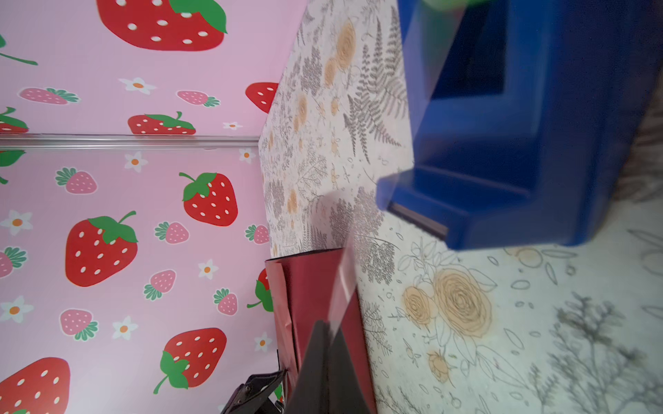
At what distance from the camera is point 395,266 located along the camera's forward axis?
0.200 meters

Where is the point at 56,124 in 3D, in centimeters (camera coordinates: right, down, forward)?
(-71.4, -19.0, 60.8)

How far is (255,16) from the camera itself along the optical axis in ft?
1.234

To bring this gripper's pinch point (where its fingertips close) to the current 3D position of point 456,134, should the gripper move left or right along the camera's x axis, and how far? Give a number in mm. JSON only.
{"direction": "right", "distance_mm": 48}

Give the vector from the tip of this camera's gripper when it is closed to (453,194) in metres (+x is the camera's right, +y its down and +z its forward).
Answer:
(0.043, -0.053, -0.017)

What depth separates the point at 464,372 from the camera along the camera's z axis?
0.147 meters

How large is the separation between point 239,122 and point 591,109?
0.795 metres

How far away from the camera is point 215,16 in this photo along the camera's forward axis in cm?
36.9

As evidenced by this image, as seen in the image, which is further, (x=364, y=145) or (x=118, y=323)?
(x=118, y=323)

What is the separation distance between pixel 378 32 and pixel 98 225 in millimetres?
894

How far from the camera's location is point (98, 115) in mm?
598

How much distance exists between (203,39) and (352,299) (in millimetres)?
473

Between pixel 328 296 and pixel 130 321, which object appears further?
pixel 130 321

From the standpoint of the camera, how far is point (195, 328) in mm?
752

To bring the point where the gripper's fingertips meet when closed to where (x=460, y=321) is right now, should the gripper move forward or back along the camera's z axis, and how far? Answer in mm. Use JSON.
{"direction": "forward", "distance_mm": 52}

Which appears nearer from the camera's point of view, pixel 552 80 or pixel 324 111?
pixel 552 80

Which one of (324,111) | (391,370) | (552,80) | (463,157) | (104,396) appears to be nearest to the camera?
(552,80)

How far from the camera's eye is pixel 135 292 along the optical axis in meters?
0.702

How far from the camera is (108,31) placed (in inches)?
14.69

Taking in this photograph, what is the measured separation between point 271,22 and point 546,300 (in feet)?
1.555

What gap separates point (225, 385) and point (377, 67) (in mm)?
966

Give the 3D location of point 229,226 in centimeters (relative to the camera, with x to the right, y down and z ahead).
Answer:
(-35.1, 8.3, 82.4)

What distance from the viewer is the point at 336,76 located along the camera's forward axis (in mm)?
264

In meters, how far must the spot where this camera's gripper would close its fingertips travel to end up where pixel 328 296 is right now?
0.160

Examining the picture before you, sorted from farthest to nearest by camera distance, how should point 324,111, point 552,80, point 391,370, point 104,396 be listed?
point 104,396, point 324,111, point 391,370, point 552,80

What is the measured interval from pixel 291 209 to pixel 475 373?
39.9 centimetres

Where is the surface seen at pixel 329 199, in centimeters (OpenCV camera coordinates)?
(0.1, -0.2, 31.3)
